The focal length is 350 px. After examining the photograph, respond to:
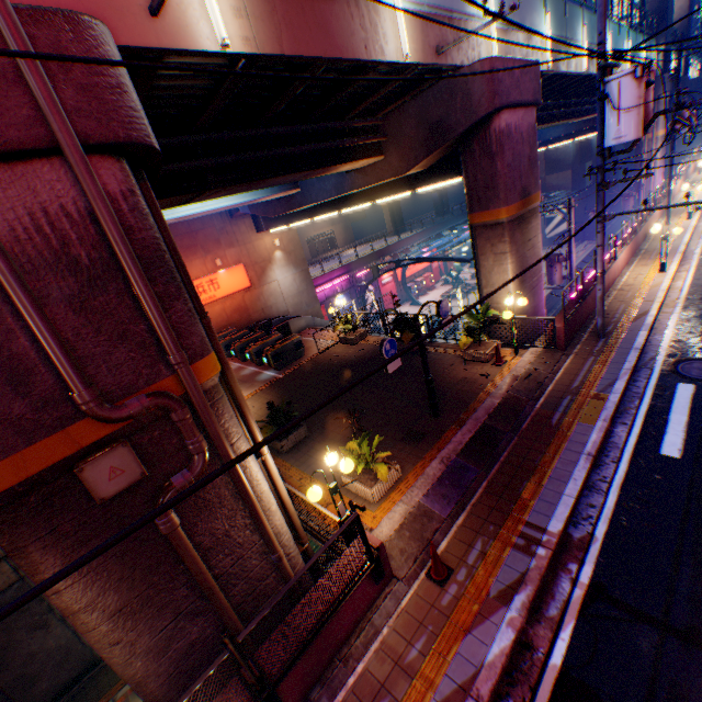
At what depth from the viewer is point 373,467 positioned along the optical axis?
8.02 m

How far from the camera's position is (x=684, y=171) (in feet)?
105

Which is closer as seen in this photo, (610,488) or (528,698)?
(528,698)

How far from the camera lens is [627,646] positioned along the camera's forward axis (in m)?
5.12

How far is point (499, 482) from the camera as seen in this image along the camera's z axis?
8070 mm

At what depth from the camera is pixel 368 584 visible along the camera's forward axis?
6184 millimetres

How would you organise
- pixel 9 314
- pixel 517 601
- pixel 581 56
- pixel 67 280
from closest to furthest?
pixel 9 314
pixel 67 280
pixel 517 601
pixel 581 56

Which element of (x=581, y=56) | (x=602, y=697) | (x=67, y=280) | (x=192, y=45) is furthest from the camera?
(x=581, y=56)

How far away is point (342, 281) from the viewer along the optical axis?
35500mm

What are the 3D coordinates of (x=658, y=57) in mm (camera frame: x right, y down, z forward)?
(25105, -23942, 28641)

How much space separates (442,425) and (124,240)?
875 centimetres

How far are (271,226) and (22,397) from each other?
2065 cm

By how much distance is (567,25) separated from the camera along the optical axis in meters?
15.5

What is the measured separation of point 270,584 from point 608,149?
1385 centimetres

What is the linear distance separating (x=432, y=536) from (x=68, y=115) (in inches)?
343

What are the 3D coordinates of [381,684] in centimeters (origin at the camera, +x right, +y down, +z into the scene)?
(46, 505, 531)

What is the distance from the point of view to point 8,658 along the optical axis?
11.1 m

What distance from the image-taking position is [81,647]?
12.4 m

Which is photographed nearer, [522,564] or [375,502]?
[522,564]

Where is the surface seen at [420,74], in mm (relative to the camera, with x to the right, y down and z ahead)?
(2180, -8667, 10984)

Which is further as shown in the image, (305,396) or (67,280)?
(305,396)

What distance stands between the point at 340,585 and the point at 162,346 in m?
4.74

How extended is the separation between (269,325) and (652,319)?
19014mm
